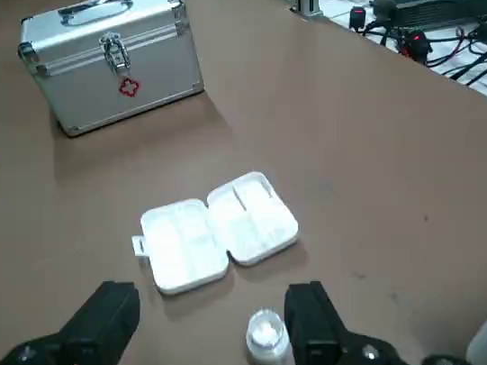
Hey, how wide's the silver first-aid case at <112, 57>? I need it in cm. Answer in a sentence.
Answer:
The width across the silver first-aid case at <112, 57> works out to 24.1 cm.
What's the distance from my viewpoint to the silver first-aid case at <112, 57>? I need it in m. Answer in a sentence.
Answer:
The range from the camera to the silver first-aid case at <112, 57> is 0.517 m.
